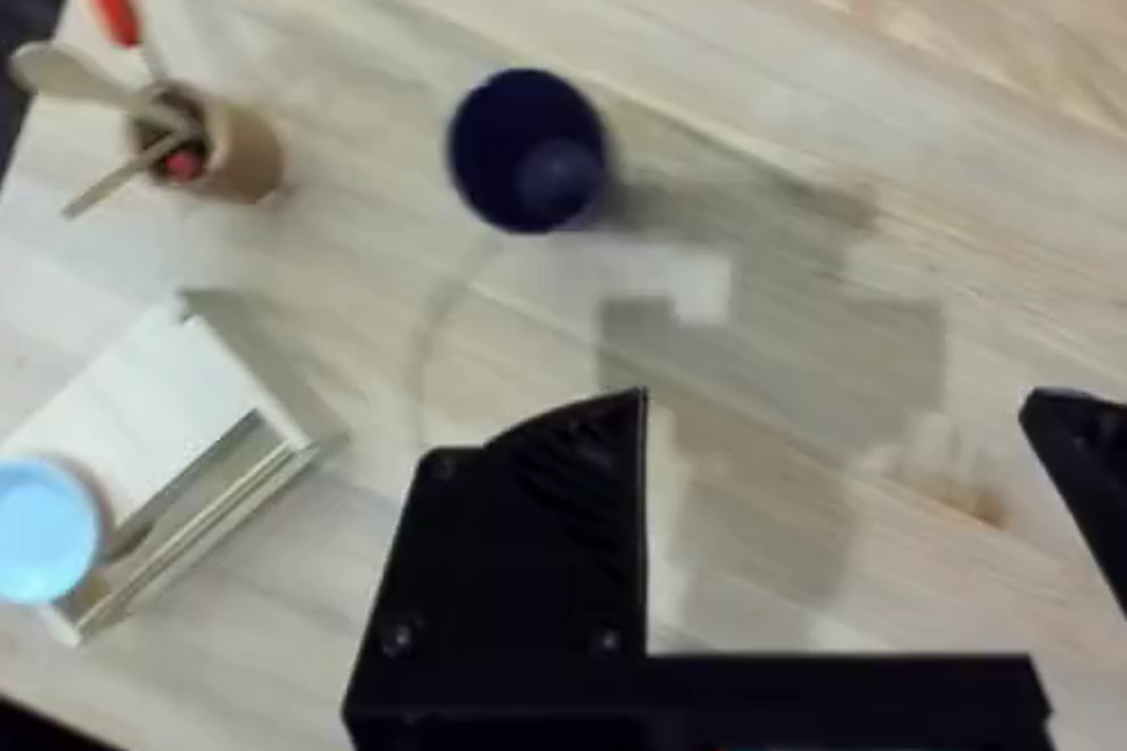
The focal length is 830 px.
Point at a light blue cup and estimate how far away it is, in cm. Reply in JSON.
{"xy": [23, 509], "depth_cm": 44.1}
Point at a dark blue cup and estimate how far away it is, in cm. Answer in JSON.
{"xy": [527, 132], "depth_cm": 45.1}
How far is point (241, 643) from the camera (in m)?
0.509
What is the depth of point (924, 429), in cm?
47.9
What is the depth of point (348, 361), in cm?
49.3
